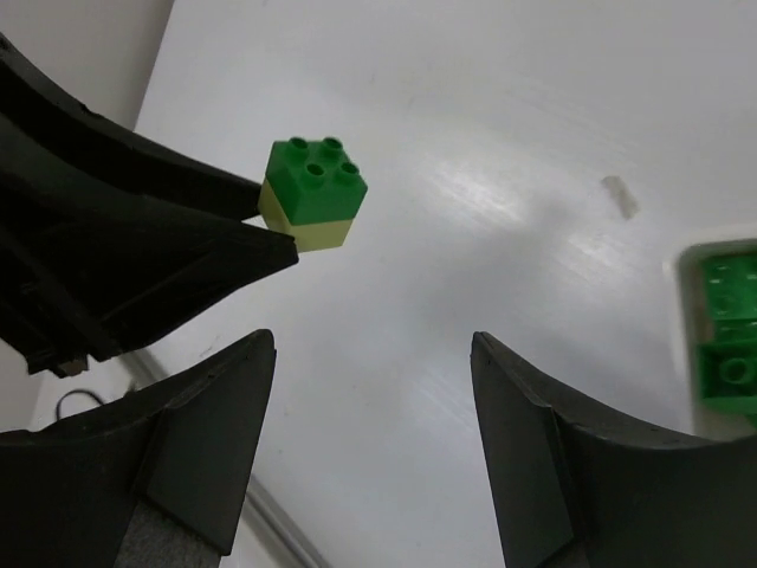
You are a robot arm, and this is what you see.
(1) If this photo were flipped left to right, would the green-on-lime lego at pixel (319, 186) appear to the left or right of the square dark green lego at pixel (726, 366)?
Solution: right
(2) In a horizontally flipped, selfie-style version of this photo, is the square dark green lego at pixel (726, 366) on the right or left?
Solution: left
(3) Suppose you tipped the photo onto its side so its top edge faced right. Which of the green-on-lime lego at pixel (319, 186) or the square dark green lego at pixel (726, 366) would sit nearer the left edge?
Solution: the square dark green lego
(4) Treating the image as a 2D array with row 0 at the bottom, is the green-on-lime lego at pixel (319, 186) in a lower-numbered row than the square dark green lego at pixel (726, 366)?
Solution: no
